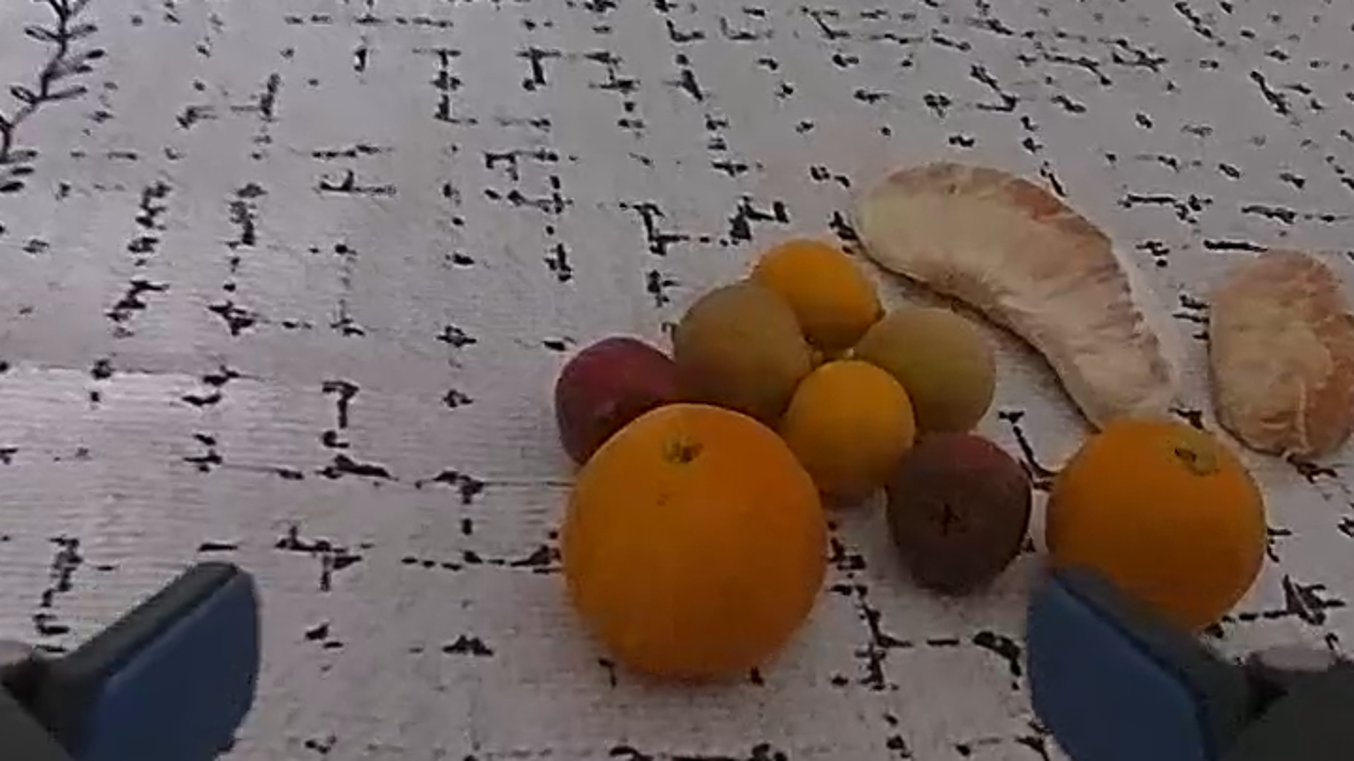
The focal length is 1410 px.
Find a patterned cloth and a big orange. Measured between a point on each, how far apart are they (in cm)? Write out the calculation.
Patterned cloth: pixel (219, 194), depth ≈ 30.3 cm
Big orange: pixel (690, 535), depth ≈ 20.3 cm
Difference in the image plane ≈ 11.6 cm
Depth difference = 30.3 - 20.3 = 10.0 cm
Distance = √(difference in the image plane² + depth difference²) = √(11.6² + 10.0²) = 15.3 cm
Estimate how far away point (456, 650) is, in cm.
21.2
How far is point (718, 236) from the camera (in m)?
0.32
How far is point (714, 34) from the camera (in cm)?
41.1
